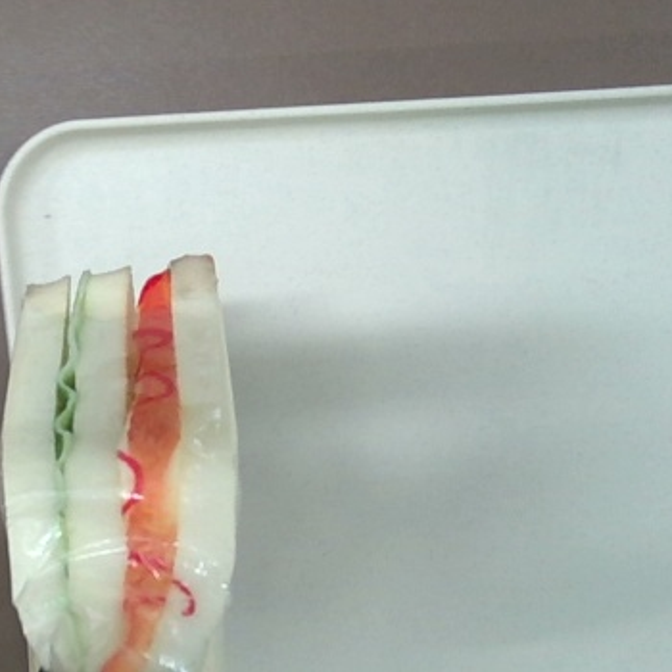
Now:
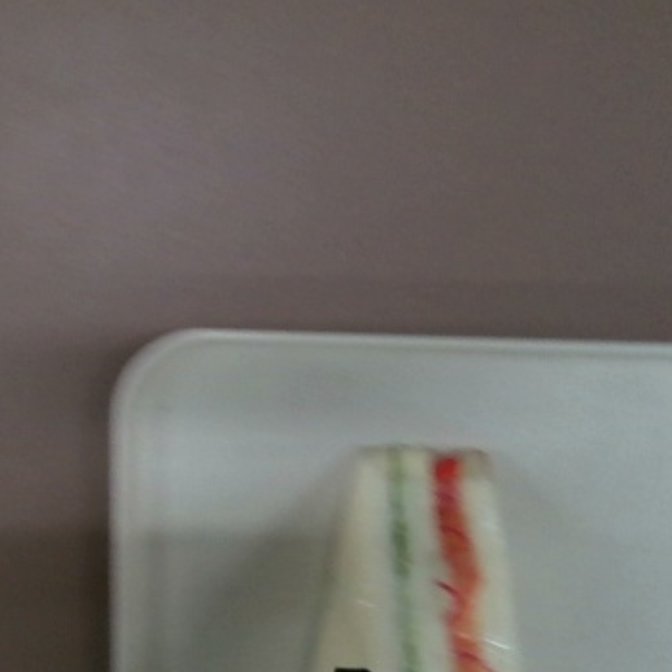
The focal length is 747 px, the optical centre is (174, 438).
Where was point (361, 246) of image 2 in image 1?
[232, 28]
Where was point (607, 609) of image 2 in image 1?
[520, 394]
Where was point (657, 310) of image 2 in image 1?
[537, 69]
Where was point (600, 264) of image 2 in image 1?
[474, 25]
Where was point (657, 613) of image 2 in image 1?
[570, 393]
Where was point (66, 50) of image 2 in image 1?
out of view
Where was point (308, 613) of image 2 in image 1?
hidden
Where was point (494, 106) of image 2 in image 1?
out of view
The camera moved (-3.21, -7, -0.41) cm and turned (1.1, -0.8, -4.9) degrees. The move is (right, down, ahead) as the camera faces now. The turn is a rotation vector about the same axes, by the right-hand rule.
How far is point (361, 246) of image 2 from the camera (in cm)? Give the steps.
Match in image 1: (232, 28)
Lens distortion: small
Corrected for the turn = (232, 28) rotated by (-1.1, 0.8, 4.9) degrees = (276, 53)
Disparity in y = 53 - 246 = -193 px
Pixels from centre = 53 - 438 = -385 px
Depth = (focal length × move down - pixels from centre × move ahead) / disparity = (747 × (-7) - (-385) × (-0.41)) / (-193) = (-5229 - 157.85) / (-193) = -5386.85 / (-193) = 27.9 cm
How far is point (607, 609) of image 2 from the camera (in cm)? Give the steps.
Match in image 1: (520, 394)
Lens distortion: small
Corrected for the turn = (520, 394) rotated by (-1.1, 0.8, 4.9) degrees = (534, 438)
Disparity in y = 438 - 609 = -171 px
Pixels from centre = 438 - 438 = 0 px
Depth = (focal length × move down - pixels from centre × move ahead) / disparity = (747 × (-7) - 0 × (-0.41)) / (-171) = (-5229 - 0) / (-171) = -5229 / (-171) = 30.6 cm
